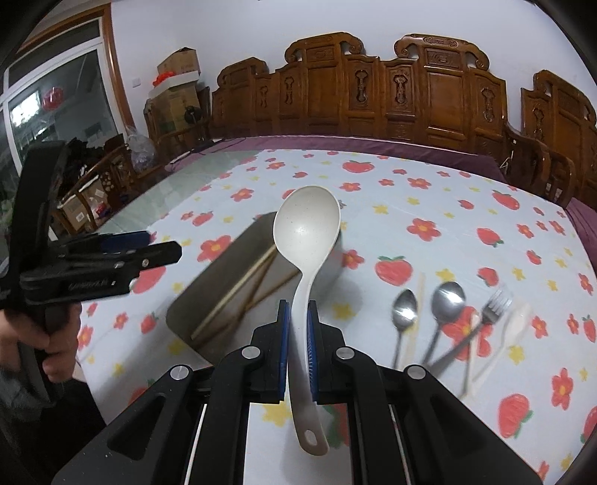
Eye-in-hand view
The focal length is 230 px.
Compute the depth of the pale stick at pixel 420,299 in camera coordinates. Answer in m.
About 0.238 m.
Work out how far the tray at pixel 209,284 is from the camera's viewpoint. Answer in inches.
The tray at pixel 209,284 sits about 10.3 in away.
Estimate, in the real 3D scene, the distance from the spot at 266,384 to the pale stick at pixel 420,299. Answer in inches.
Just about 9.1 in.
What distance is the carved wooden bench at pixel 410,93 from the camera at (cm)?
That's 87.7 cm.
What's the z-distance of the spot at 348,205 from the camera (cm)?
Roughly 40.6 cm from the viewpoint.
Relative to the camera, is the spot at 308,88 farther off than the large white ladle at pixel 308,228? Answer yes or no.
yes
